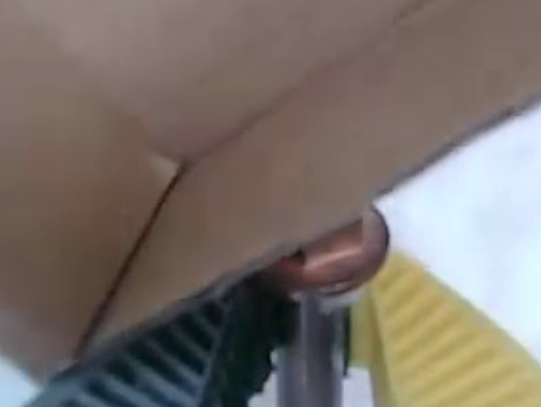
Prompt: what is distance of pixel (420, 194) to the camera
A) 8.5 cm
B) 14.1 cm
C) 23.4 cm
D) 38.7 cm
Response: B)

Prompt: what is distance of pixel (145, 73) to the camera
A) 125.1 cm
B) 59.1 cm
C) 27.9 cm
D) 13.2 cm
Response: D)

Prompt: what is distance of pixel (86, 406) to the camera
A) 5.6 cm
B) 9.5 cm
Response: B)

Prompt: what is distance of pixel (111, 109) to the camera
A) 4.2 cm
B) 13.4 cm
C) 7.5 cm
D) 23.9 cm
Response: B)

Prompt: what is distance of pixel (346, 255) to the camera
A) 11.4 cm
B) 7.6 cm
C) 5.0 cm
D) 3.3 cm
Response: A)

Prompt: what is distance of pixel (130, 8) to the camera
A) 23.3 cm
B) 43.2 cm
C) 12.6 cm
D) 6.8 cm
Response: C)

